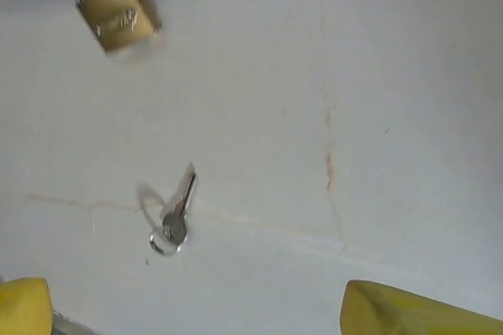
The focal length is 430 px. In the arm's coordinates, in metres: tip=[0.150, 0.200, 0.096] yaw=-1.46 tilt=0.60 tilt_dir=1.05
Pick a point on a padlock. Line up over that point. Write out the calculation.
Padlock: pixel (119, 13)
Where the gripper would land: (302, 209)
Gap right in the picture ≈ -0.074 m
Gap up in the picture ≈ 0.078 m
Picture right, in the arm's axes = (cos(yaw), sin(yaw)) = (cos(-1.46), sin(-1.46)) = (0.111, -0.994)
Picture up, in the arm's axes = (-sin(yaw), cos(yaw)) = (0.994, 0.111)
Move = gap right × picture right + gap up × picture up = -0.074 × (0.111, -0.994) + 0.078 × (0.994, 0.111) = (0.069, 0.082) m
Target = tip + move = (0.150, 0.200) + (0.069, 0.082) = (0.219, 0.282) m
Length of the move = √(0.069² + 0.082²) = 0.107 m
Lined up before moving (within 0.02 m)? 0.107 ≥ 0.02, so no
